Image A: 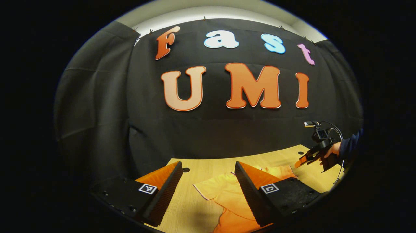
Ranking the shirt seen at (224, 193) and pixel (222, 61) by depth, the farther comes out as pixel (222, 61).
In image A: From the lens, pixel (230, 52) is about 55.8 centimeters away.
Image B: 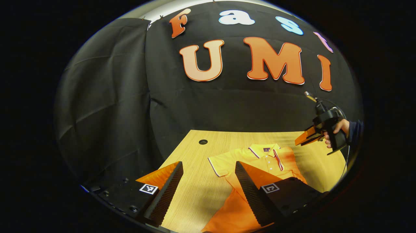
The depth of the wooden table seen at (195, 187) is 31.8 centimeters.
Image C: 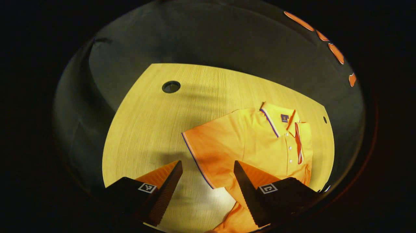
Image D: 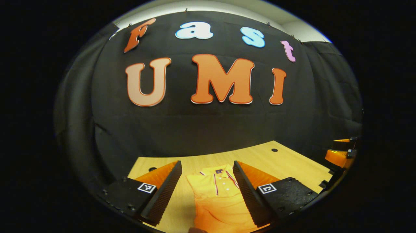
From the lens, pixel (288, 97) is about 69.6 centimeters away.
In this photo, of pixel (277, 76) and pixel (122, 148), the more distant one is pixel (277, 76).
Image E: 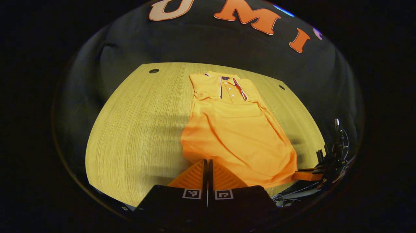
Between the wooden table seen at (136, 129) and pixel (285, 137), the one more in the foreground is the wooden table seen at (136, 129).
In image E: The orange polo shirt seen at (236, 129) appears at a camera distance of 28.3 centimeters.
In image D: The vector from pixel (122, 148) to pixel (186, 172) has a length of 48.8 centimeters.
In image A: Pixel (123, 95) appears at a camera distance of 57.4 centimeters.
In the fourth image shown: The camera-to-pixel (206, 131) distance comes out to 62.7 centimeters.
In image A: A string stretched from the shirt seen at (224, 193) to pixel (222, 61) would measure 84.4 centimeters.
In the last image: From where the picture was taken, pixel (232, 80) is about 46.7 centimeters away.
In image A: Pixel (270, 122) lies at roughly 61.9 centimeters from the camera.
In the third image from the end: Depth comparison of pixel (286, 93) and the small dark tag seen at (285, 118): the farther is pixel (286, 93).
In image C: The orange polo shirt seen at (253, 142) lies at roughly 22.4 centimeters from the camera.
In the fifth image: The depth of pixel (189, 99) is 34.6 centimeters.
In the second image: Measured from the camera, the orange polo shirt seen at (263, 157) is 42.8 centimeters away.
